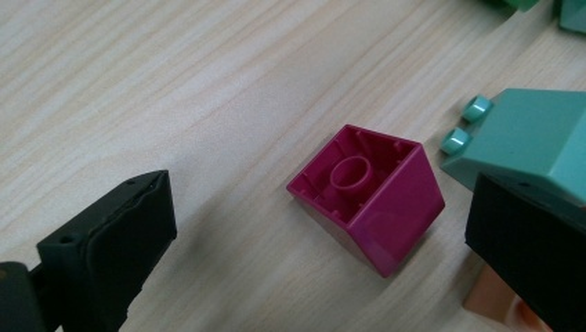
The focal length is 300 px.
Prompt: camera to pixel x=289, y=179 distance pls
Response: About 4.3 in.

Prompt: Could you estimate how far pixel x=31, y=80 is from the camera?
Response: About 4.6 in.

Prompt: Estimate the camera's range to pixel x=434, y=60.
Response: About 4.8 in.

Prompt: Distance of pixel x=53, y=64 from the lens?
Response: About 4.7 in.

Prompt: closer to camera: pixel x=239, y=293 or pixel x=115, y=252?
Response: Pixel x=115, y=252.

